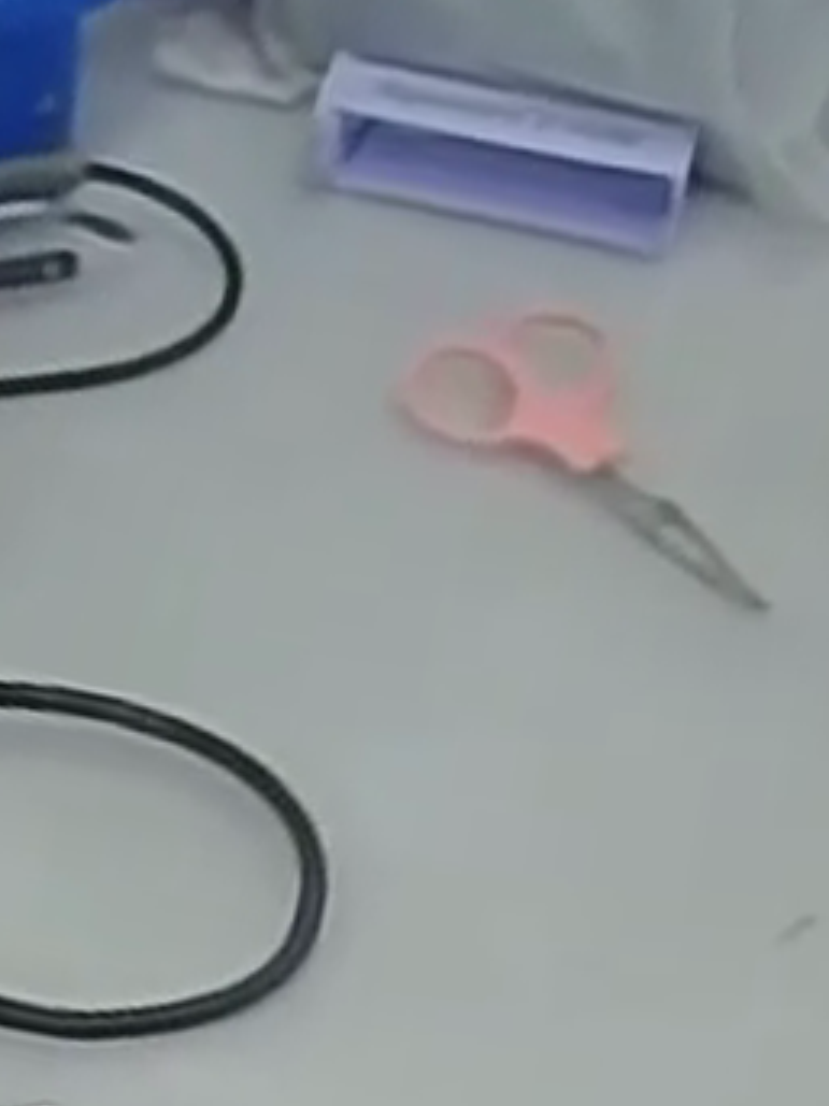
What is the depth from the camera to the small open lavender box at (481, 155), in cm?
66.2
